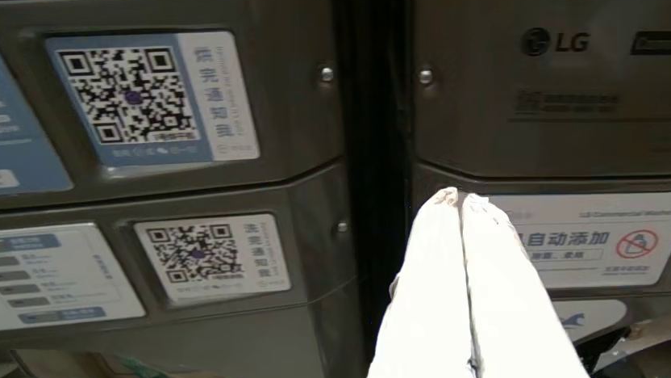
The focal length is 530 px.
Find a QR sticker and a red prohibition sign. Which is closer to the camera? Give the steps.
QR sticker: at (125, 79), depth ≈ 29.5 cm
Red prohibition sign: at (638, 242), depth ≈ 42.6 cm
Depths: 29.5 < 42.6
Closer to the camera: QR sticker
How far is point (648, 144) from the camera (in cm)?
35.5
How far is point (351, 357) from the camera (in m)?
0.57
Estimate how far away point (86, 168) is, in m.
0.33
